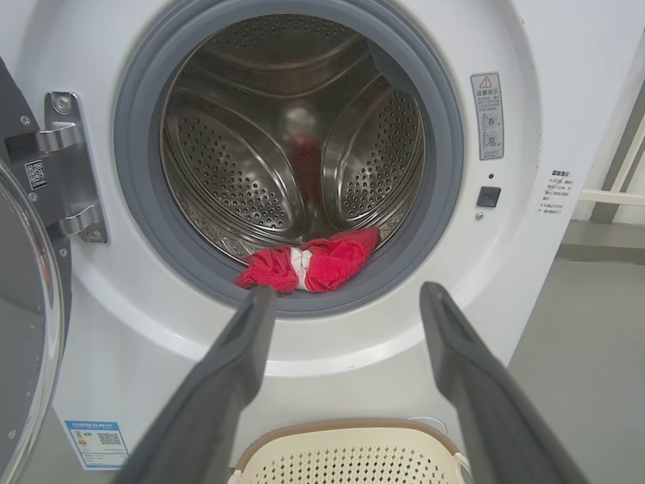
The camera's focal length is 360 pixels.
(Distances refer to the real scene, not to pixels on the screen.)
Q: Let me check the distance from the spot at x=531, y=84 to the spot at x=335, y=360.
A: about 37.0 cm
Q: Out of the spot at x=389, y=435 and the spot at x=196, y=179, which one is the farther away?
A: the spot at x=196, y=179
Q: The spot at x=335, y=360 or the spot at x=531, y=84: which one is farther away from the camera?
A: the spot at x=335, y=360
Q: Tell me the distance from the camera to the spot at x=188, y=234.
A: about 41.9 cm
Q: how far apart the spot at x=389, y=435 and the spot at x=510, y=319
A: about 23.5 cm
Q: The spot at x=510, y=319 — depth?
A: about 43.2 cm
